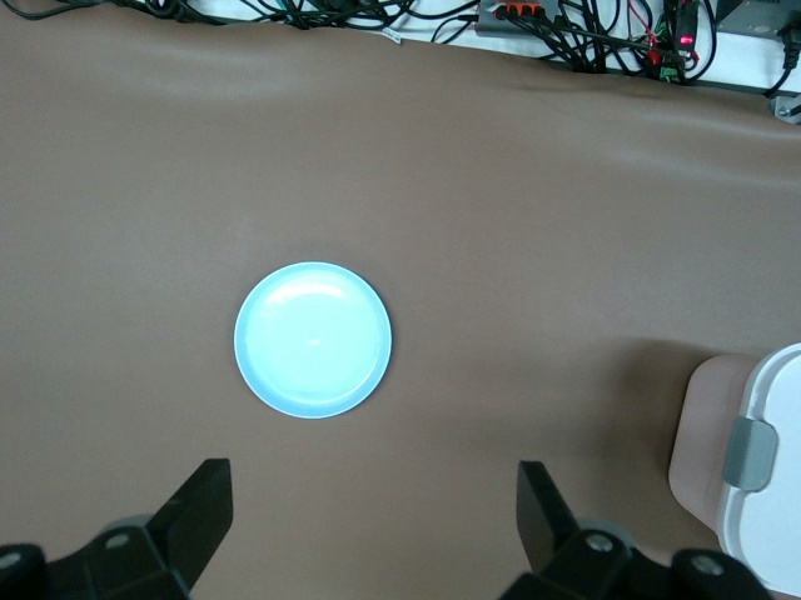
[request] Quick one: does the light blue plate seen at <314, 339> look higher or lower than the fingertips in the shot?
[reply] Higher.
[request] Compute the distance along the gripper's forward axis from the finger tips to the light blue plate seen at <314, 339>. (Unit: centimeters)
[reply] Approx. 42.2 cm.
